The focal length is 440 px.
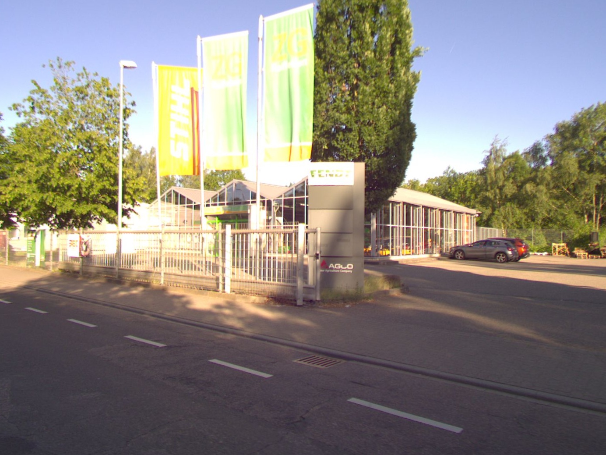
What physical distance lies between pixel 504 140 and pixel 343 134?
154 ft

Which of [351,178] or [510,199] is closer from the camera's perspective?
[351,178]

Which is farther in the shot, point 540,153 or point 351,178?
point 540,153

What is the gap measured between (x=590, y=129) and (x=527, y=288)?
4568 centimetres

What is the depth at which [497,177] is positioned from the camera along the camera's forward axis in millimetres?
52667

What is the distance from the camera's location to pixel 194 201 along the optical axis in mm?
35017

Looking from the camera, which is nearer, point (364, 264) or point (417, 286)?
point (364, 264)

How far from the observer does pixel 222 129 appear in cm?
1195

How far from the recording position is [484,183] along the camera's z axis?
181 ft

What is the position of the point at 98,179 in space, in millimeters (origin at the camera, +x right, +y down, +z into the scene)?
(-7466, -1708, 15441)

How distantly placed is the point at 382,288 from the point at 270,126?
501 centimetres

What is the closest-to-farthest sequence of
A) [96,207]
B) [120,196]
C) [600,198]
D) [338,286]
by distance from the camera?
[338,286], [96,207], [120,196], [600,198]

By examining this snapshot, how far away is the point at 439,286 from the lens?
13.9 metres

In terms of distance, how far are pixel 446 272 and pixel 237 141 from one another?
11.3m

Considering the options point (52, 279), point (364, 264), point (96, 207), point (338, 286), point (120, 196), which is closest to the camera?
point (338, 286)

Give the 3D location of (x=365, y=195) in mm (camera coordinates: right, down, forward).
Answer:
(1637, -823, 11754)

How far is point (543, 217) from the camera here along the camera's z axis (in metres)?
52.4

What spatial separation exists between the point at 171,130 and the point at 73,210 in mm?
5275

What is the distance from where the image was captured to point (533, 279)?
53.8ft

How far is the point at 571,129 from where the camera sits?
1987 inches

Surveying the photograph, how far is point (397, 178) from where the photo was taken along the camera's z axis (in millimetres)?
12779

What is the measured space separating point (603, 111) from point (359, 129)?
4874 cm

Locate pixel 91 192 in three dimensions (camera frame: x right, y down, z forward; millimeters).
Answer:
(-7896, -1255, 15770)
